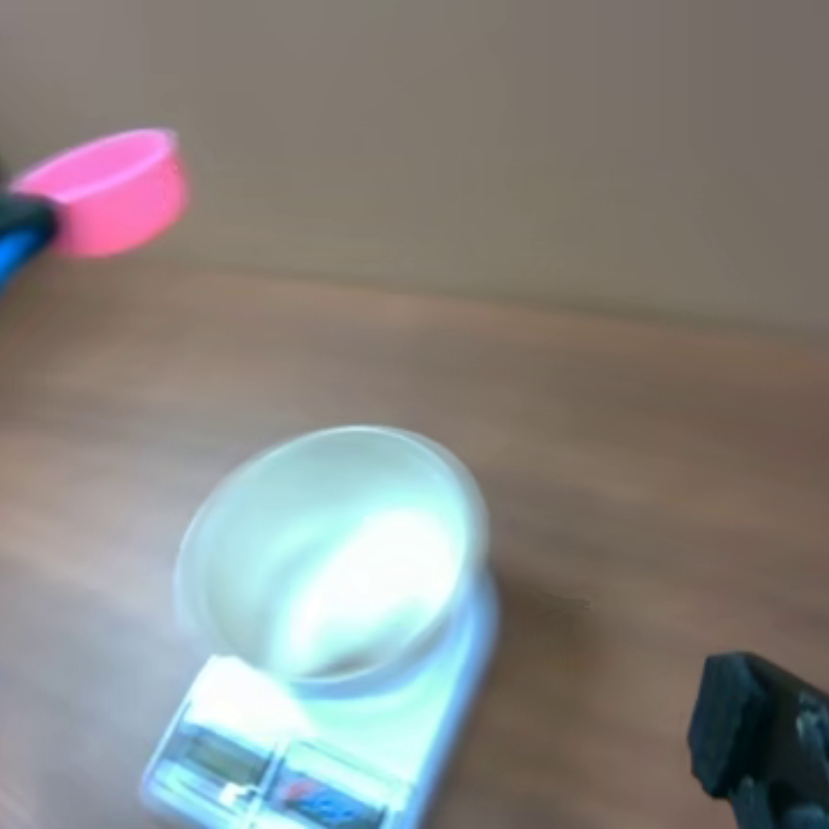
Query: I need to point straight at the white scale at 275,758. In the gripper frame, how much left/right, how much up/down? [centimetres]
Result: left by 4.9 cm; down by 29.0 cm
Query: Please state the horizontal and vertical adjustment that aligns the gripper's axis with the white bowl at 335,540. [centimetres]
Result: left by 1.7 cm; down by 21.4 cm
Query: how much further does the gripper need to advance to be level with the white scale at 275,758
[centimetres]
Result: 23.7 cm
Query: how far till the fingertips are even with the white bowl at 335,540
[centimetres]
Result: 34.8 cm
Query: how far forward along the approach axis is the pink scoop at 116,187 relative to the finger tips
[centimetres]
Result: 24.1 cm
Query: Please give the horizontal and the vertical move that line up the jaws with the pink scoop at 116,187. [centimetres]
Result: left by 9.9 cm; up by 2.9 cm
